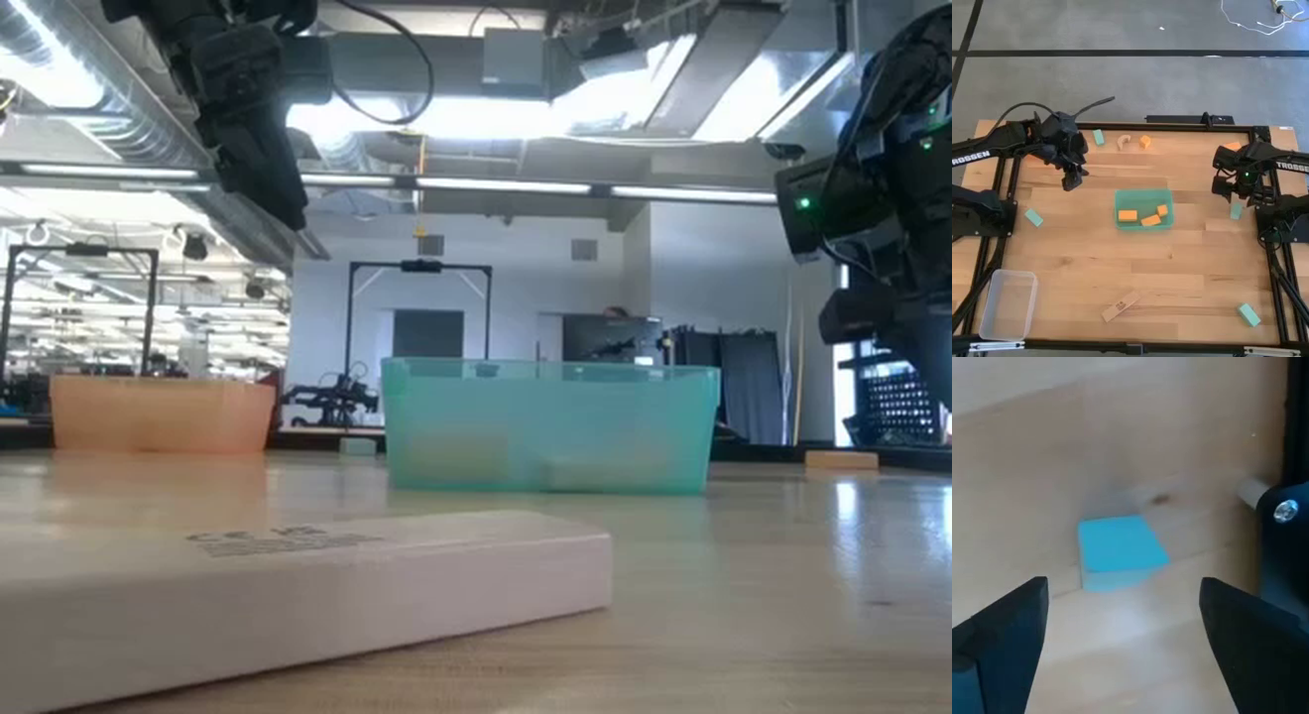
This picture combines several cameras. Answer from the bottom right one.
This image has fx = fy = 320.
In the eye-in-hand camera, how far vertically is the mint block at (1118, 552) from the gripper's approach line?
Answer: Up: 0.4cm.
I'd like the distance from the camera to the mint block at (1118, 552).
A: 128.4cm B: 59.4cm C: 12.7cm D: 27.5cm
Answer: C
